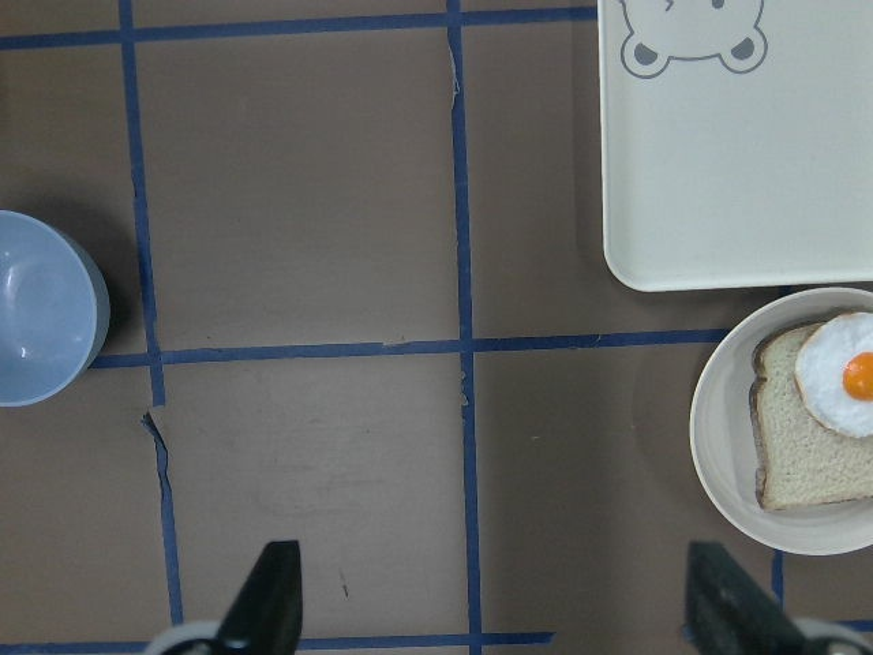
State the distance between the gripper fingertips and the bread. I need it in inches. No need to be exact. Leave out the unit.
=> 16
State the distance between the gripper fingertips and the plate at pixel column 835, row 528. I need it in inches. No need to be exact. Leave out the unit.
=> 17
